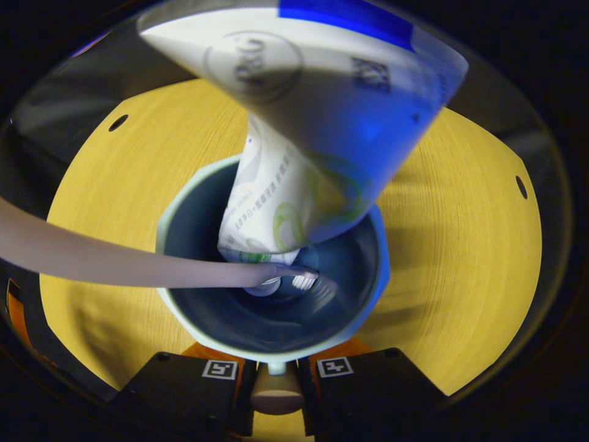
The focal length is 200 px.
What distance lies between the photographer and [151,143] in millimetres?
217

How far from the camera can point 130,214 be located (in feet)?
0.59

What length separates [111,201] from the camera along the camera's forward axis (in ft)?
0.61

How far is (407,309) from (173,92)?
55.4cm

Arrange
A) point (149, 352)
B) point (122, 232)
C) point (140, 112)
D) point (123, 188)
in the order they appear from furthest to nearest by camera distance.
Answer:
point (140, 112), point (123, 188), point (122, 232), point (149, 352)

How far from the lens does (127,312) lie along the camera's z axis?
0.14 meters

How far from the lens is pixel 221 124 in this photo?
0.22 m

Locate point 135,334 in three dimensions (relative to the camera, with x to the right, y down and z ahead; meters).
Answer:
(-0.181, 0.151, 0.134)

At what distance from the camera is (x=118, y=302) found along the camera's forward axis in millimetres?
145

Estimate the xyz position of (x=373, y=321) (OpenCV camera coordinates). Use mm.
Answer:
(73, 100, 145)

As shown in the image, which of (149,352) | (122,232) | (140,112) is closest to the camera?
(149,352)

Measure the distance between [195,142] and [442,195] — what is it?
1.023ft

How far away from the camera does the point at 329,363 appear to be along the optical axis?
0.06 meters

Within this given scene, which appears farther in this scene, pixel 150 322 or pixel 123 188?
pixel 123 188

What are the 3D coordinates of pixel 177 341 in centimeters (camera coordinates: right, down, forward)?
(-11.4, 13.9, 13.7)

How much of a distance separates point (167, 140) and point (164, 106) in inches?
5.51

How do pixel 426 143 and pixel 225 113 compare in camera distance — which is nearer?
pixel 426 143

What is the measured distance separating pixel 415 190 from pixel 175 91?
0.47 m

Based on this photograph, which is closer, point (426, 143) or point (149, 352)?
point (149, 352)

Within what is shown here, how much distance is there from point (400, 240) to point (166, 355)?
199mm

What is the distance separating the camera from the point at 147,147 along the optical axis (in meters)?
0.22

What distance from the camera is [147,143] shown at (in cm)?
21.8

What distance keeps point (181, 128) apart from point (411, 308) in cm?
37.8
